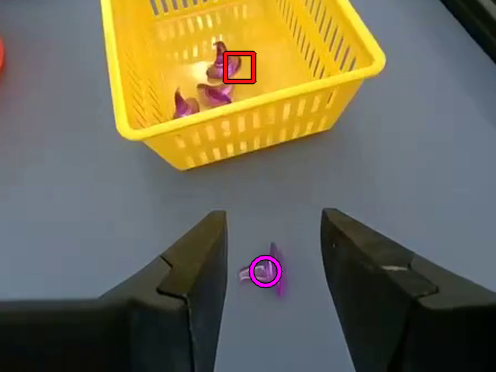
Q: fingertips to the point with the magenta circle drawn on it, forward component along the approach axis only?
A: 0.046 meters
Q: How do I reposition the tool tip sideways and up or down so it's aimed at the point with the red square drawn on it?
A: 0.009 meters left / 0.036 meters up
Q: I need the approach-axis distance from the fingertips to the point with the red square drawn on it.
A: 0.140 meters
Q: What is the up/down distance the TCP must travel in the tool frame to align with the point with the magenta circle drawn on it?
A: 0.047 meters down
